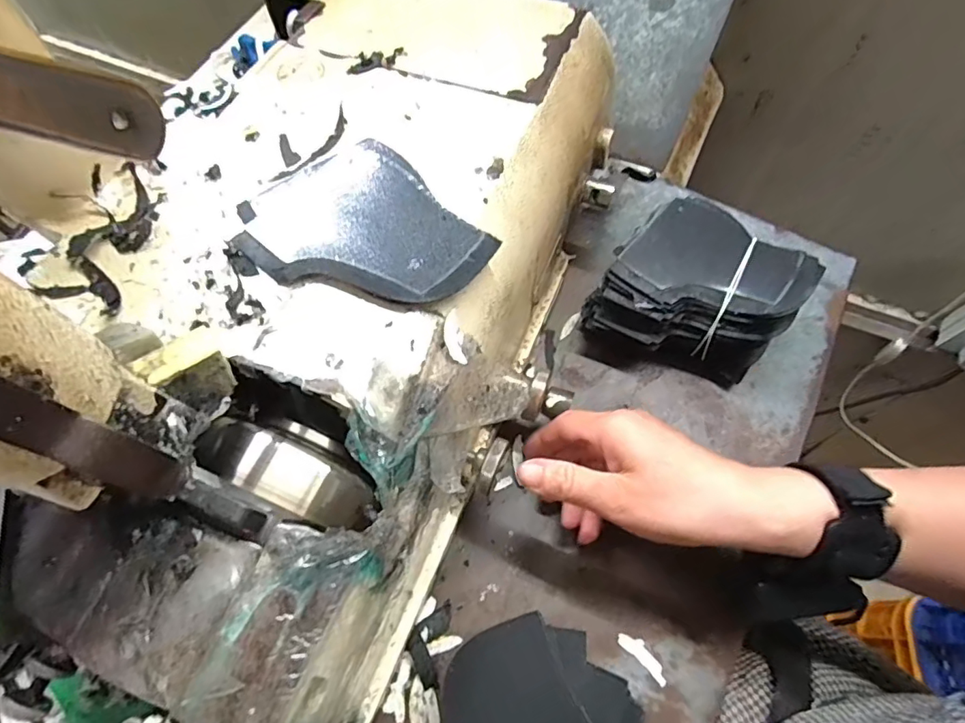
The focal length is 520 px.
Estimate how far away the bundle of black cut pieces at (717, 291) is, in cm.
38.4
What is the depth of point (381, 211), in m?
0.273
